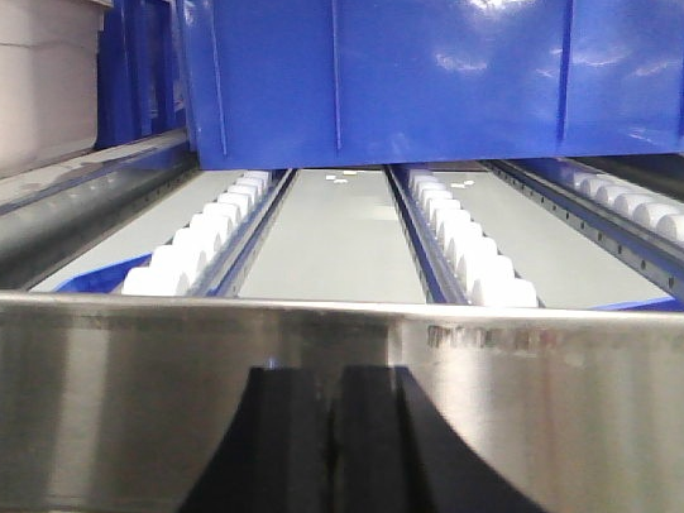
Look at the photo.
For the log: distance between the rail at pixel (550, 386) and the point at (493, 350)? 1.8 cm
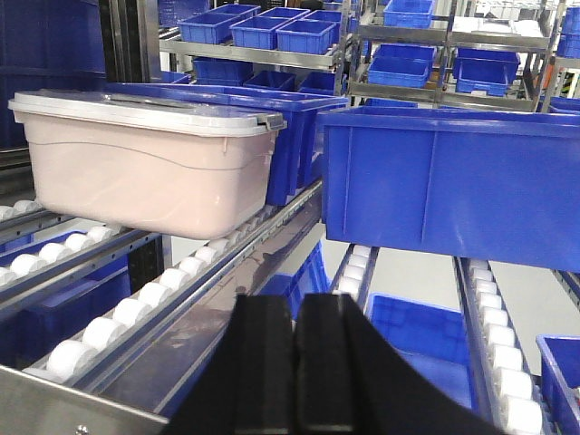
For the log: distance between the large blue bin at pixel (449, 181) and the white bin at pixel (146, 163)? 35.5 cm
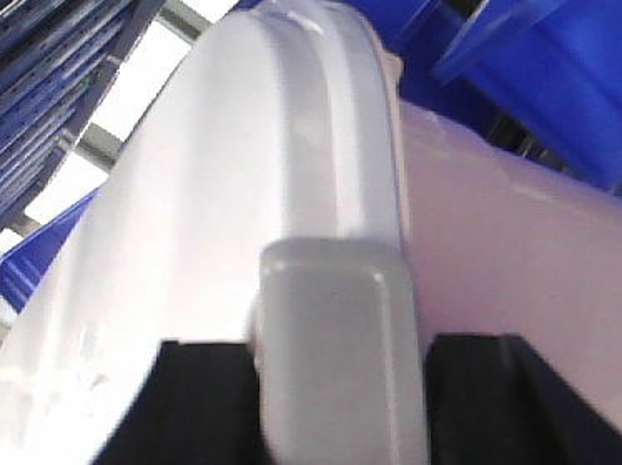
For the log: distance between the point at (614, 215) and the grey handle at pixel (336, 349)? 12.3 cm
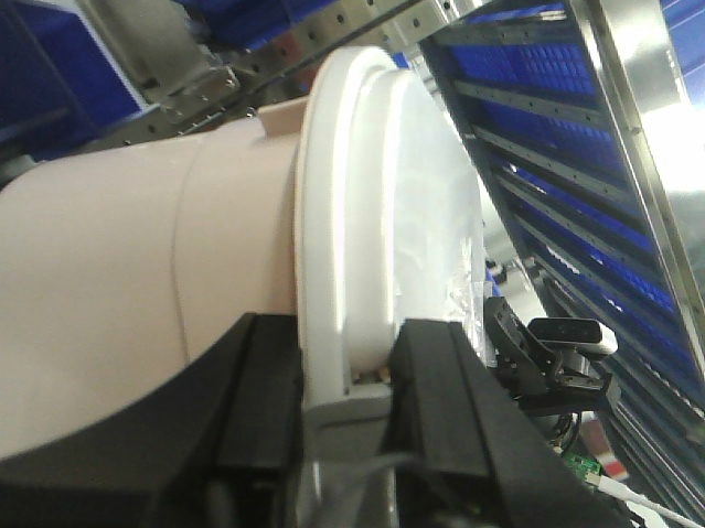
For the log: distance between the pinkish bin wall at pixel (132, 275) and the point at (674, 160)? 81.6 cm
